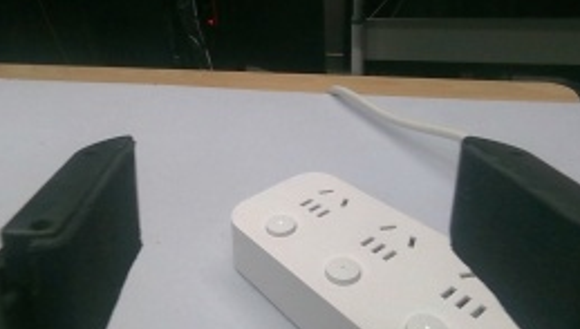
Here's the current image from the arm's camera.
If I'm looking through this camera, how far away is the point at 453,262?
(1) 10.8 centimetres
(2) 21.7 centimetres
(2)
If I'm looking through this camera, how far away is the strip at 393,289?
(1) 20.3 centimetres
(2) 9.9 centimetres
(1)
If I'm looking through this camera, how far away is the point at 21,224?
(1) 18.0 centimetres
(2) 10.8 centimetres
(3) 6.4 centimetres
(3)
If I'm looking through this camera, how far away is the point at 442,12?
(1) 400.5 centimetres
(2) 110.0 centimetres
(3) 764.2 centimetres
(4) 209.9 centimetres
(4)
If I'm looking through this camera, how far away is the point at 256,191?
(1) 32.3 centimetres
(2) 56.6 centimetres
(1)
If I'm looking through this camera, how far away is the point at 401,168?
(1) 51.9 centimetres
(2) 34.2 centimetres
(2)
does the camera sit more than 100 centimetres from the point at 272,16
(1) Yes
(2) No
(1)
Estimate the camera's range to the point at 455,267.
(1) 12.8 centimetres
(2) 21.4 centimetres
(2)
